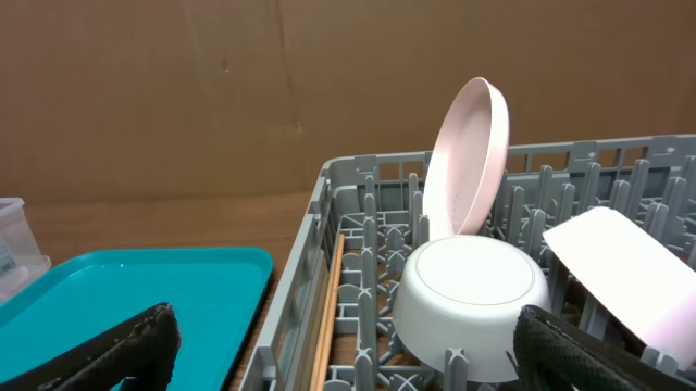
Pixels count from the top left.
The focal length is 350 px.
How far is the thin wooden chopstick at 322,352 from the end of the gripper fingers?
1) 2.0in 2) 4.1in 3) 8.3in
3) 8.3in

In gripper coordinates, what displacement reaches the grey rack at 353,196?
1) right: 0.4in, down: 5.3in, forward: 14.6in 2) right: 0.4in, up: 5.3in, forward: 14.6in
1) right: 0.4in, down: 5.3in, forward: 14.6in

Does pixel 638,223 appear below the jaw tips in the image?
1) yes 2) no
2) no

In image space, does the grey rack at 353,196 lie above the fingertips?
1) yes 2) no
1) yes

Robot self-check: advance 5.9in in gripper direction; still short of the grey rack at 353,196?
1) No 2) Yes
2) Yes

